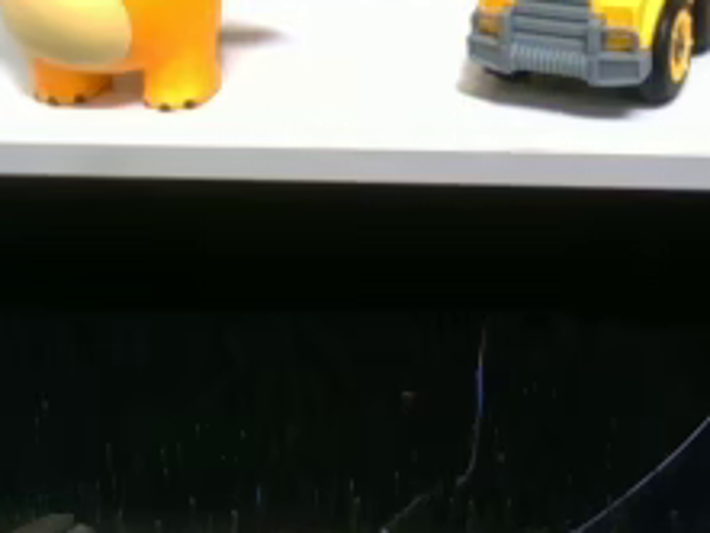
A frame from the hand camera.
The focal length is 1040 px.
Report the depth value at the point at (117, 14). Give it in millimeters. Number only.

325

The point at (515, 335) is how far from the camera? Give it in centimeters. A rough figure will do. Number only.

38

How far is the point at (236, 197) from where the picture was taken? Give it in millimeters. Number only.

500

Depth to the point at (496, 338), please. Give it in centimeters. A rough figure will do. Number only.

38

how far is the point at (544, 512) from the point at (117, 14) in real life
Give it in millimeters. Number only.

195

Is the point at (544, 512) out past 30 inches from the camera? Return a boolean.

False

